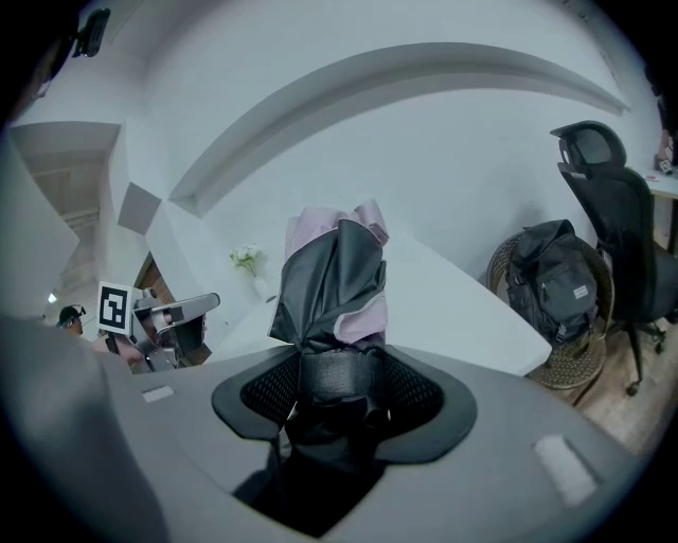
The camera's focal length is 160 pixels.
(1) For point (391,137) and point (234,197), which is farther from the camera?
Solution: point (234,197)
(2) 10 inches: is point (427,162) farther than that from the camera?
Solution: yes
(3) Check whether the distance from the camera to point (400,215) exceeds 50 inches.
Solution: no
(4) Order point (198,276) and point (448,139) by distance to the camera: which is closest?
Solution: point (448,139)
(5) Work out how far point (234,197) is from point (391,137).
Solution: 29.4 inches
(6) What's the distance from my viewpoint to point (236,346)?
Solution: 17.2 inches
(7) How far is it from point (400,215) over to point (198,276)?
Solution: 38.5 inches
